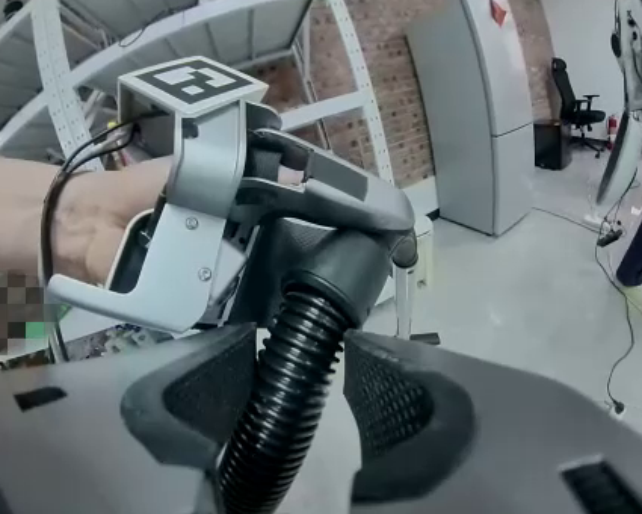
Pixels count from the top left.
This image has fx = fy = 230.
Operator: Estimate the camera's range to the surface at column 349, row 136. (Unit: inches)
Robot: 53.0 inches
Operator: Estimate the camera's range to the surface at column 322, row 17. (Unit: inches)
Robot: 37.5 inches
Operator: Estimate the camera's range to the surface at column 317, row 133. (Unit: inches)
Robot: 49.4 inches
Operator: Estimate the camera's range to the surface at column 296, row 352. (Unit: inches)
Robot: 3.9 inches
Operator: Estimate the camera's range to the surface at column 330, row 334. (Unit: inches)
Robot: 4.2 inches
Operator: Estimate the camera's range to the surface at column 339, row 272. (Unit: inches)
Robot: 5.0 inches
